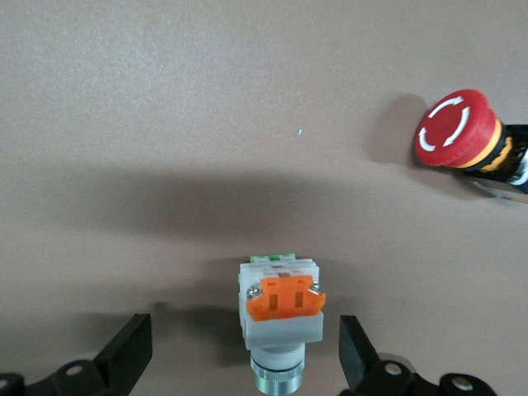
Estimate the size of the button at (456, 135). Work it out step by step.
True size ≈ 3.6 cm
Endpoints: (437, 102), (473, 164)
Apparent size = sqrt((473 - 437)^2 + (164 - 102)^2) = 72 px
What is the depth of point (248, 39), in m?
0.144
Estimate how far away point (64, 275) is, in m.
0.149
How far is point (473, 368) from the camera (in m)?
0.213
